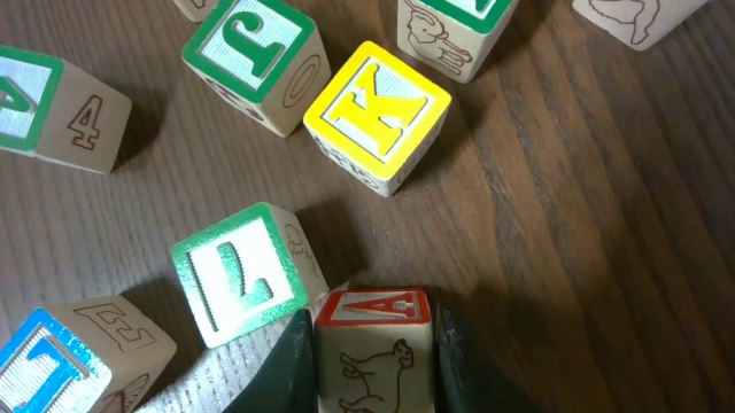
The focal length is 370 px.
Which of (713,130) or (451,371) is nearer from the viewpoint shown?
(451,371)

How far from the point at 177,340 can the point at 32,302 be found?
0.184 ft

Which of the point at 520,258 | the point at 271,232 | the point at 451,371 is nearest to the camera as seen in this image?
the point at 451,371

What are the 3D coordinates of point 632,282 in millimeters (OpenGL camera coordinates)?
(85, -25, -117)

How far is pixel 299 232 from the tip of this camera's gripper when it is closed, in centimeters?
4.1

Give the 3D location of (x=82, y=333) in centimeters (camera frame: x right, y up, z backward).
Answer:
(-7.7, -3.5, -10.1)

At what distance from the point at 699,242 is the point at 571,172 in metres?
0.04

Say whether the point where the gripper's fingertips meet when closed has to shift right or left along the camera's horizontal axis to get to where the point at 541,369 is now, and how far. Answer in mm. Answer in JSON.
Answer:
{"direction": "right", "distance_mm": 56}

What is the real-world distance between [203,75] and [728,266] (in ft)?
0.56

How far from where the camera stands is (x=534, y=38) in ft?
0.43

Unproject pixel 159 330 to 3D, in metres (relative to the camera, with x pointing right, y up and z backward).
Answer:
(-0.069, -0.042, -0.124)

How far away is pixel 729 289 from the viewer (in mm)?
115

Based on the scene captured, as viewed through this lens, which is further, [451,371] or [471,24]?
[471,24]

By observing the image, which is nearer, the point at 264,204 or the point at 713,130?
the point at 264,204

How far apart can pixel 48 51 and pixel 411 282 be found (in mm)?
167

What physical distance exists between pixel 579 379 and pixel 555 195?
5.8cm

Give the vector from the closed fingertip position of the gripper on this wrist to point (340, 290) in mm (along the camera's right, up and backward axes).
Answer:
(-8, 7, -27)

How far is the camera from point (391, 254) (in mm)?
124

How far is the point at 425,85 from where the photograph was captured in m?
0.10

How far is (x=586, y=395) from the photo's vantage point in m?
0.11

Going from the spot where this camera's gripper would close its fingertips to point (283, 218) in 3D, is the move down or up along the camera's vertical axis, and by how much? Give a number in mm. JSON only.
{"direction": "up", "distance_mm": 31}

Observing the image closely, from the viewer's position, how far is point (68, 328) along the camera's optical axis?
3.88 inches

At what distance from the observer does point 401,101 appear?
0.328 ft

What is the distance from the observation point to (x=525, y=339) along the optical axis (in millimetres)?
117

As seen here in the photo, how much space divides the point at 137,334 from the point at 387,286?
3.15 inches

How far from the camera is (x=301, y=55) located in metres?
0.11

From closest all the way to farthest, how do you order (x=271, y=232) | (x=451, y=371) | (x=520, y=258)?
(x=451, y=371) < (x=271, y=232) < (x=520, y=258)
